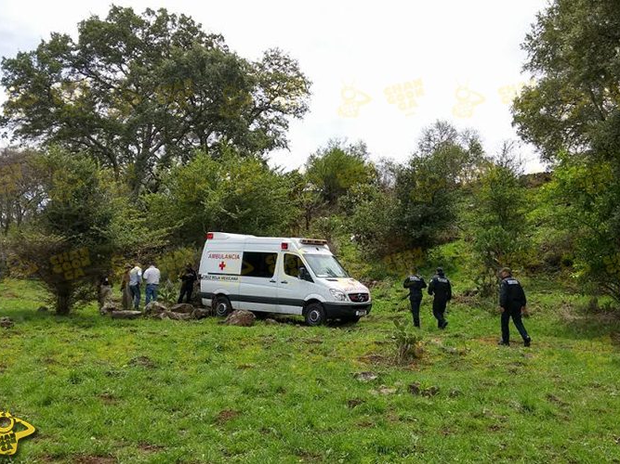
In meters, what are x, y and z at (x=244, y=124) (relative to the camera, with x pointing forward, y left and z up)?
(32.52, 4.21, 6.97)

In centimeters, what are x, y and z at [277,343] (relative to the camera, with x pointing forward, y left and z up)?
(1117, 72, -250)

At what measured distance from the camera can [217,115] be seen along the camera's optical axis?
1287 inches

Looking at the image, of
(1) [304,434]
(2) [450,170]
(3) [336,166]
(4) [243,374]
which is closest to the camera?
(1) [304,434]

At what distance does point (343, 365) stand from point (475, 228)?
10.7 m

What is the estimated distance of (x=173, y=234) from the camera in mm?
27039

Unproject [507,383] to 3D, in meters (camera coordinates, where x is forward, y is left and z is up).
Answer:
(8.06, -3.21, -2.48)

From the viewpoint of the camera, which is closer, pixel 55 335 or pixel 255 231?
pixel 55 335

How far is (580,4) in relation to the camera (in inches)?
543

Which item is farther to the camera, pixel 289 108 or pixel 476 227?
pixel 289 108

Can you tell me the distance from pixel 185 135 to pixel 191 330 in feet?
76.8

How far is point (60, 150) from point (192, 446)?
12340 millimetres

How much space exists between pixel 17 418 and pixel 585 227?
14.2 meters

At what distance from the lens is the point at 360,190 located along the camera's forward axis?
33768 millimetres

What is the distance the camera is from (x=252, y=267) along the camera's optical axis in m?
15.4

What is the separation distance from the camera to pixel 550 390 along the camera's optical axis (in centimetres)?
777

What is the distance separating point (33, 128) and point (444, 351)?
2955 cm

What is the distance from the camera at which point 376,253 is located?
86.6 ft

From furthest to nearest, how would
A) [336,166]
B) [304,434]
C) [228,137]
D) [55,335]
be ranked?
1. [336,166]
2. [228,137]
3. [55,335]
4. [304,434]

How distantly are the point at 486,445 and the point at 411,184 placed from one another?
20292 millimetres

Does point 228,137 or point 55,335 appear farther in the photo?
point 228,137

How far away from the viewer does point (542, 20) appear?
20789 mm

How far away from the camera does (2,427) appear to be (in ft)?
19.8
